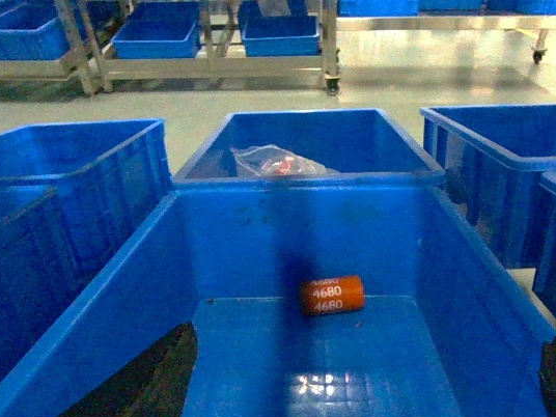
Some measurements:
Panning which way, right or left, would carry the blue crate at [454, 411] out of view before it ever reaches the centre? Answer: left
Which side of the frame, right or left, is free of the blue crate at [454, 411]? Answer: left
